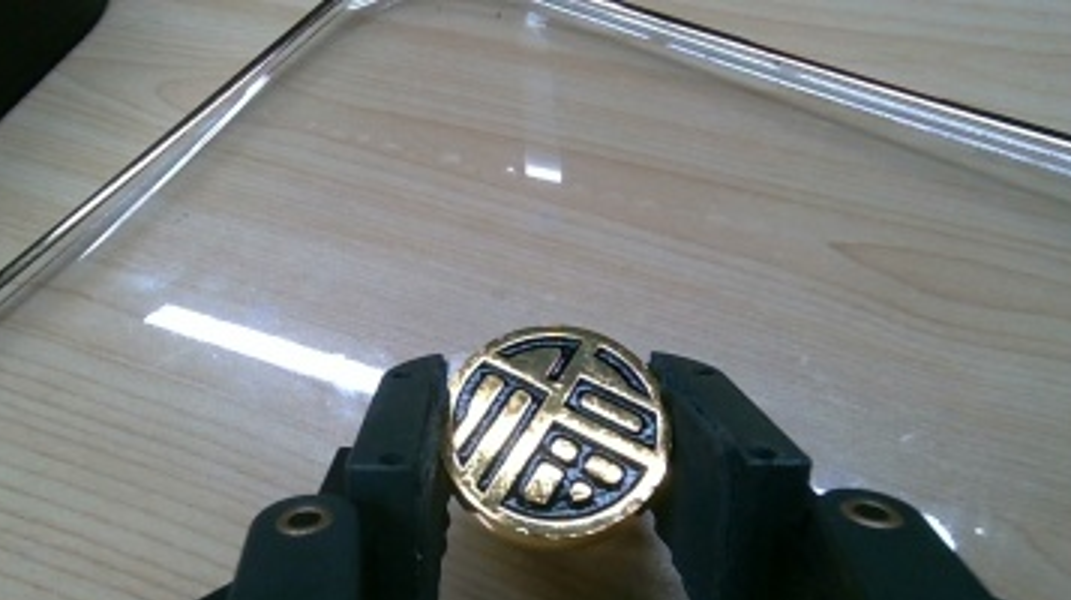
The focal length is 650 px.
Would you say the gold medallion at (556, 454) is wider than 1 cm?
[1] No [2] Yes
[2]
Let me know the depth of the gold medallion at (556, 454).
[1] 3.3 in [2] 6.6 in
[1]
